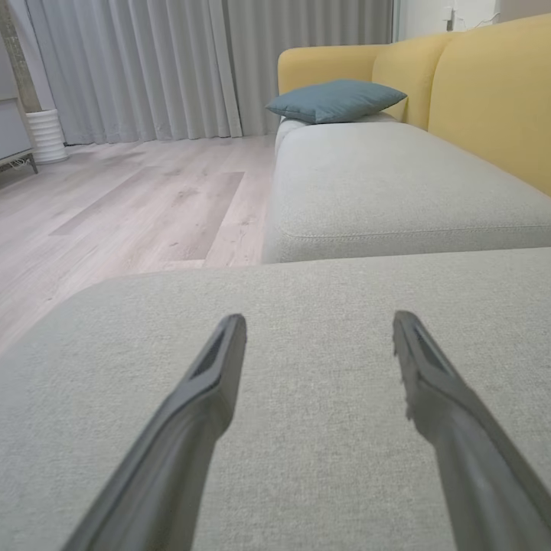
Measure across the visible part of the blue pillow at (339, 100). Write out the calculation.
Real span ≈ 64.5 cm
Edges: (267, 105), (406, 96)
Span in the image = √((406 − 267)² + (105 − 96)²) = 139 px
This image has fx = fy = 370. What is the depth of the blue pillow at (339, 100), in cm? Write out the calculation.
Distance from the camera = focal length × real span / span in the image = 370 × 64.5 / 139 = 171.7 cm
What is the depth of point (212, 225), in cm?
157.9
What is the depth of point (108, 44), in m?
3.095
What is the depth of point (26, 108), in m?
2.655
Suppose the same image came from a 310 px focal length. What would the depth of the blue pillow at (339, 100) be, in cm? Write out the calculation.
Distance from the camera = focal length × real span / span in the image = 310 × 64.5 / 139 = 143.8 cm
